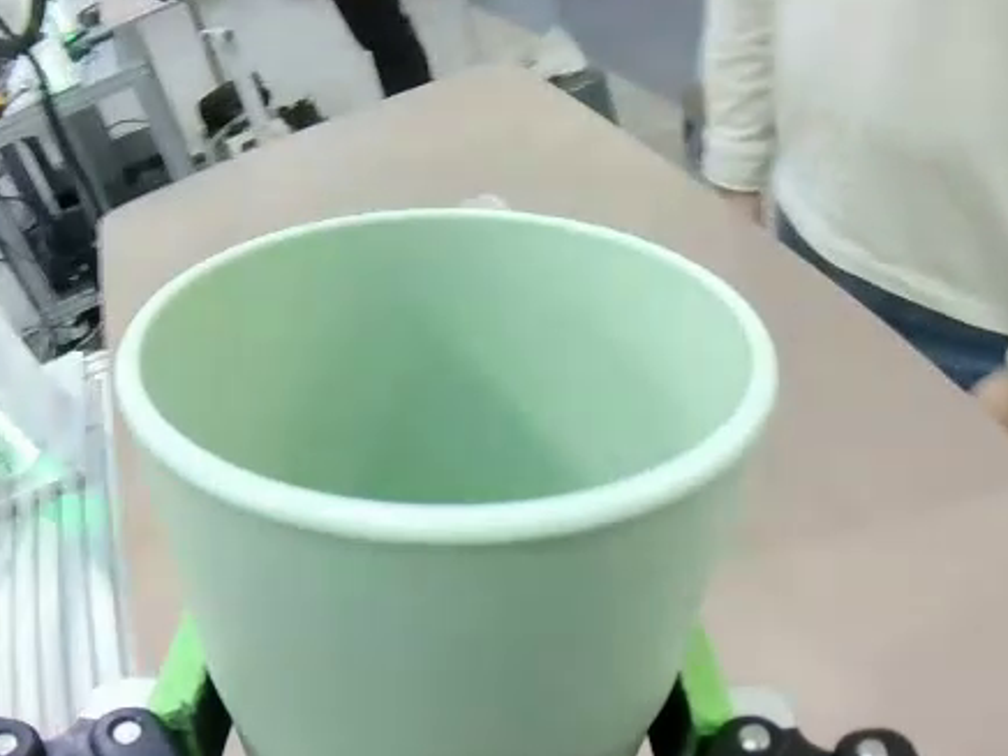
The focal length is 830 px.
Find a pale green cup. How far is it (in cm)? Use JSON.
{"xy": [445, 440], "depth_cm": 14.0}
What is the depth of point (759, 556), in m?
0.454
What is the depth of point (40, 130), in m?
2.137
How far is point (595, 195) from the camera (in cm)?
78.2
